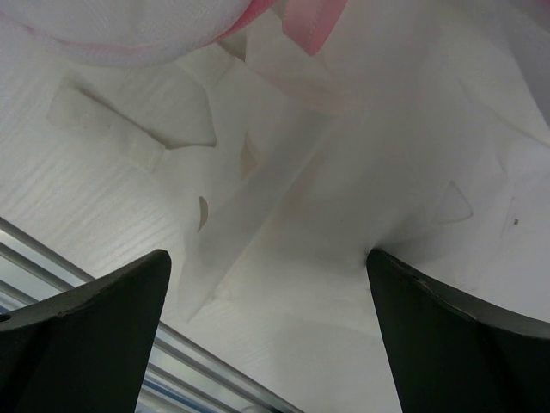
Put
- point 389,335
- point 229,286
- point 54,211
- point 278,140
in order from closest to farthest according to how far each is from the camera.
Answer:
point 389,335 < point 278,140 < point 54,211 < point 229,286

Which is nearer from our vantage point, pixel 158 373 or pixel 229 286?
pixel 229 286

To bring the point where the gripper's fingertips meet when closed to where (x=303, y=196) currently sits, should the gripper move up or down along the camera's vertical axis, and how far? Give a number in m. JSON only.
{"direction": "up", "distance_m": 0.026}

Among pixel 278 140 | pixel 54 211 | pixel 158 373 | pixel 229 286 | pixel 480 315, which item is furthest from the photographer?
pixel 158 373

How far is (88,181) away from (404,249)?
16.8cm

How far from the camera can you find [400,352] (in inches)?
4.42

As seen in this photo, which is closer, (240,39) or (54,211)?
(240,39)

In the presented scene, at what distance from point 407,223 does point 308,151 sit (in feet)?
0.223

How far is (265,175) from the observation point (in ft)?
0.521

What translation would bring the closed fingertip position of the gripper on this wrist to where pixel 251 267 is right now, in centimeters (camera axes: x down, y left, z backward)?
(1.3, 1.0, -4.7)

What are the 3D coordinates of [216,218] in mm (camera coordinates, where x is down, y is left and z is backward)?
(5, 30, -176)

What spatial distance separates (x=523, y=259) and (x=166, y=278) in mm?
198

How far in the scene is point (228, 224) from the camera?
0.579 ft

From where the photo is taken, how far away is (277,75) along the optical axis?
0.134 m

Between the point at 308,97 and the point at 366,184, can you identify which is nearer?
the point at 308,97

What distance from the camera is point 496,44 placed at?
0.418 feet

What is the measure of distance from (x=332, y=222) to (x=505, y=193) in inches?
3.45

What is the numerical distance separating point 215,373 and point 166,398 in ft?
0.190

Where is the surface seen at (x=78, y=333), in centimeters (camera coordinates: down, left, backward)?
(3.0, 4.8, -8.1)

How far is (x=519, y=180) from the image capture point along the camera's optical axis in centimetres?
16.3

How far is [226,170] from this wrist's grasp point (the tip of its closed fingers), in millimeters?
44

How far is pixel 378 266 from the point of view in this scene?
0.452 feet

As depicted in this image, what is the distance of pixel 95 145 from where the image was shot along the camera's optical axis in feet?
0.501

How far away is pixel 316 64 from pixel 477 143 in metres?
0.082

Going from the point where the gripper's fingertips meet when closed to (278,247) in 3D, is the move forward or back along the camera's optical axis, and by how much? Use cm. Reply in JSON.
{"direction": "forward", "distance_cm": 3.6}

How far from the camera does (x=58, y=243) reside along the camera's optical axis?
187 millimetres

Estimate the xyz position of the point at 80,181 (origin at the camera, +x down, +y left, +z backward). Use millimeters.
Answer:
(-13, 96, -164)
